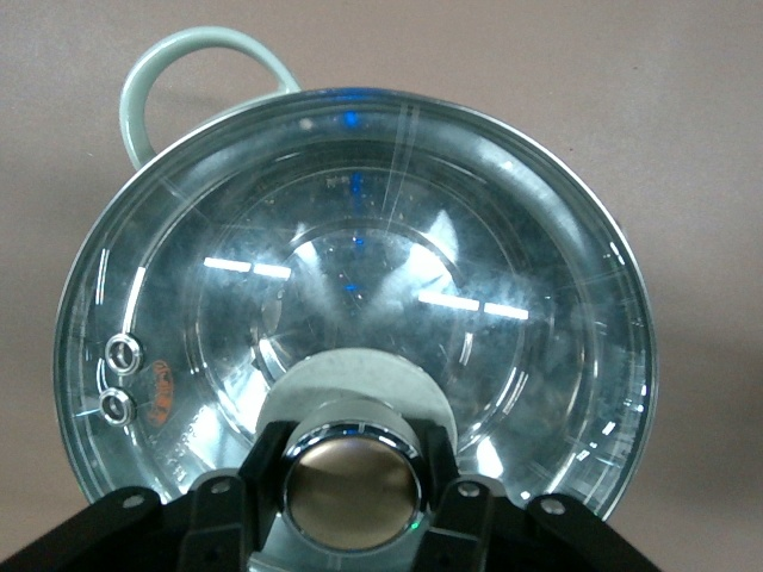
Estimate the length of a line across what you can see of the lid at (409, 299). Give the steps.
Real size ~ 22.4 cm
Edges: (65, 288), (648, 308)
Apparent size = sqrt((648 - 65)**2 + (308 - 288)**2) = 583 px
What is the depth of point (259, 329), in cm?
21.3
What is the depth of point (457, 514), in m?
0.105
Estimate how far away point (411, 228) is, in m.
0.205
